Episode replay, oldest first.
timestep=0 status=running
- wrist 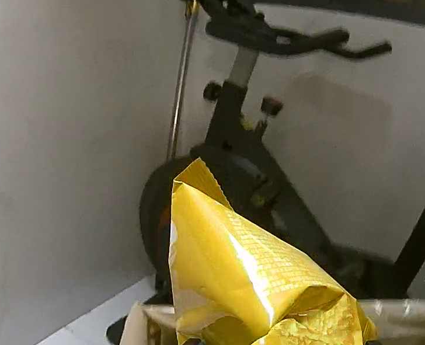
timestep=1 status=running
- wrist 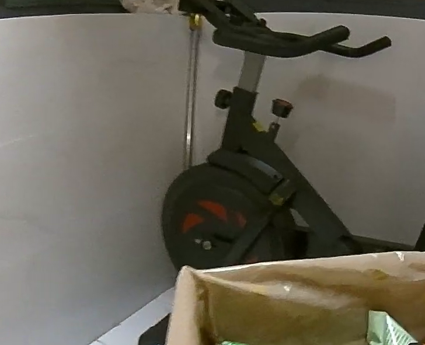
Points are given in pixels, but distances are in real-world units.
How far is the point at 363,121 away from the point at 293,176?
The Euclidean distance from the point at 363,121 to the point at 293,176 measures 32.4cm.
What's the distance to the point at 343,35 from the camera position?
The point at 343,35 appears at a camera distance of 78.5cm.
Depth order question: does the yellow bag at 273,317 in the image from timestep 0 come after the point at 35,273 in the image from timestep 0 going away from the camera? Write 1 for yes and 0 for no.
0
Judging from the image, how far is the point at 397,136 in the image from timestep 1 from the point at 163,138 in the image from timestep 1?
Taking depth into account, the point at 397,136 in the image from timestep 1 and the point at 163,138 in the image from timestep 1 are 76.3cm apart.
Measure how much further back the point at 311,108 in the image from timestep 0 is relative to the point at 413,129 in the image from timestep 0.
The depth of the point at 311,108 in the image from timestep 0 minus the depth of the point at 413,129 in the image from timestep 0 comes out to 17.9cm.
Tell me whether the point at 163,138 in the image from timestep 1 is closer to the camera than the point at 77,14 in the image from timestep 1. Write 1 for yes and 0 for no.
0
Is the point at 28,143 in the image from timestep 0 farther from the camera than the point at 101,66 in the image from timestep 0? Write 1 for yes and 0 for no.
0
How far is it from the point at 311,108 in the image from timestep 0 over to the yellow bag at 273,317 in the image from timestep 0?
From the point at 311,108 in the image from timestep 0 to the yellow bag at 273,317 in the image from timestep 0 it is 127.9cm.
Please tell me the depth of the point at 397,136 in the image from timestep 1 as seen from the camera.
The distance from the camera to the point at 397,136 in the image from timestep 1 is 121.2cm.
